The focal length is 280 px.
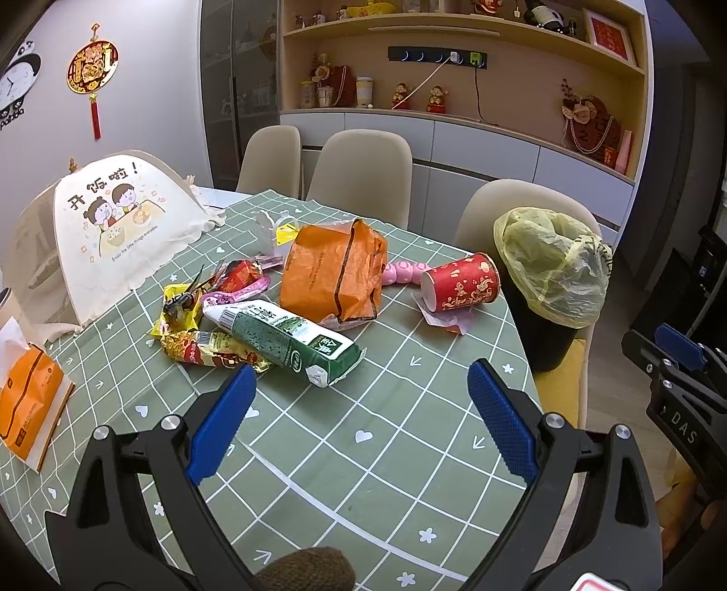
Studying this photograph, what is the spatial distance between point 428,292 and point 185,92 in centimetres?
216.1

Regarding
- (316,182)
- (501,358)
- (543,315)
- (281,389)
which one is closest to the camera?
(281,389)

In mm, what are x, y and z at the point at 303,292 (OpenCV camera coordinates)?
(-65, 3, 313)

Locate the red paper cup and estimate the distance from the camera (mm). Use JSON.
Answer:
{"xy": [461, 282], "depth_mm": 311}

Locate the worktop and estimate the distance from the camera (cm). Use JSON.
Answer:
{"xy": [409, 455], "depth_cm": 20.7}

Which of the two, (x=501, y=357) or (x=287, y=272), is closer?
(x=501, y=357)

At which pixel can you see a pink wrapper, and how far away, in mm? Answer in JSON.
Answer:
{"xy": [443, 318], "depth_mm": 326}

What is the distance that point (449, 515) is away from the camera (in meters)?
0.161

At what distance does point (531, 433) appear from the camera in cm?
6.2

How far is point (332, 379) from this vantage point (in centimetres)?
22.3

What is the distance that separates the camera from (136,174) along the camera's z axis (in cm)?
39.2

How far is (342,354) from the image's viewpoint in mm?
246

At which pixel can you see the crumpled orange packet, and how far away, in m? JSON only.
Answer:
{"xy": [334, 275], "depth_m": 0.314}

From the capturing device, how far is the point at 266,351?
250 millimetres

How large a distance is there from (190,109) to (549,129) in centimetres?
221.5

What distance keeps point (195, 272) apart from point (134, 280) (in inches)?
5.15

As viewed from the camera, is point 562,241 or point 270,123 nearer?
point 562,241

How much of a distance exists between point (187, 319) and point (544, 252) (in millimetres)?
511

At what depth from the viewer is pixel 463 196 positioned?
1.026 metres

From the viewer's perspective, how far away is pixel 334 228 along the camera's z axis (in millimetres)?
352

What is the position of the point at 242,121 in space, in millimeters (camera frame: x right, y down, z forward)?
(-735, -1051, 1392)
